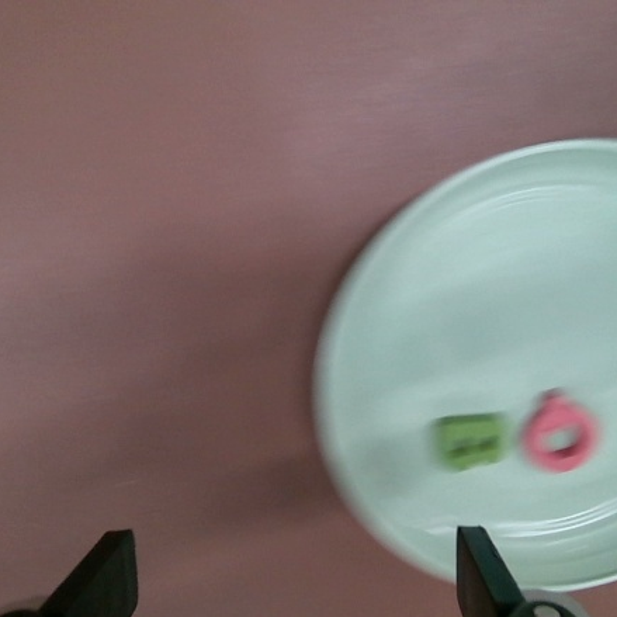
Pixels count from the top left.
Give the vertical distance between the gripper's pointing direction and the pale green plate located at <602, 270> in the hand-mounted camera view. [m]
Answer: Measured in the wrist cam image, the pale green plate located at <602, 270>'s vertical distance from the end effector's aim line is 0.081 metres up.
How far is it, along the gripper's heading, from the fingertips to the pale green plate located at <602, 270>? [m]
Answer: Moving straight along its axis, the tool tip reaches the level of the pale green plate located at <602, 270> after 0.077 metres.
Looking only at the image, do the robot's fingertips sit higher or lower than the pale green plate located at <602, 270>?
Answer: The robot's fingertips are lower in the image.
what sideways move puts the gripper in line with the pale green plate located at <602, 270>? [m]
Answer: The side offset from the fingertips to the pale green plate located at <602, 270> works out to 0.127 metres to the right.
